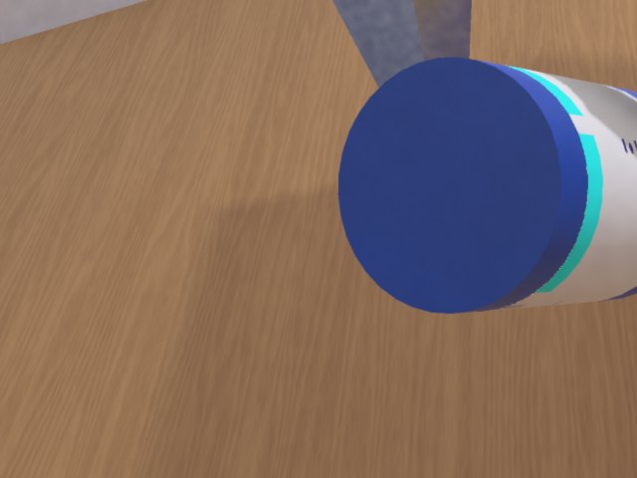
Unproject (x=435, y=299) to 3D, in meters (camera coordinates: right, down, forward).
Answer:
(0.029, 0.015, 0.377)

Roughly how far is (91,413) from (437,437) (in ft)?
1.897

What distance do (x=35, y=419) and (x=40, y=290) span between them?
1.282 feet

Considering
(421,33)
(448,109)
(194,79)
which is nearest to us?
(448,109)

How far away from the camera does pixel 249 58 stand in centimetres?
327.1

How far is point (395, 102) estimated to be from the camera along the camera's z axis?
38.3 centimetres

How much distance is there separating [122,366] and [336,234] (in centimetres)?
43.0

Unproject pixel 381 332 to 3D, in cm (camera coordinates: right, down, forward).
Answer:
(9.5, 14.0, 226.9)

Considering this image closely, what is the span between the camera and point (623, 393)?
1995mm

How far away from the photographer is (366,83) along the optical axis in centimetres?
300.3

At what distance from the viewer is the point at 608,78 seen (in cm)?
273.9

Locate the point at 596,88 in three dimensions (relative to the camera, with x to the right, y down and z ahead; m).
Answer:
(0.076, -0.041, 0.412)

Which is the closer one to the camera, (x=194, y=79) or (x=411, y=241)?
(x=411, y=241)

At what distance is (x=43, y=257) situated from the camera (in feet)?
9.087

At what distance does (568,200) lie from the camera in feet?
1.185

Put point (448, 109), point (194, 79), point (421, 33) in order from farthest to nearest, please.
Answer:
point (194, 79) > point (421, 33) > point (448, 109)

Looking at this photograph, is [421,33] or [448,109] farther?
[421,33]

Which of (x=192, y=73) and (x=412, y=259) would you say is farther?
(x=192, y=73)

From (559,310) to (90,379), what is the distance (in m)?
0.748

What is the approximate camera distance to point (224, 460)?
2.114 metres

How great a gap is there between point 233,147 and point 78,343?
0.609m

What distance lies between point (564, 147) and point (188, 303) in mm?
2153

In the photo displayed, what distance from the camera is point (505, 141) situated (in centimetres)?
36.6
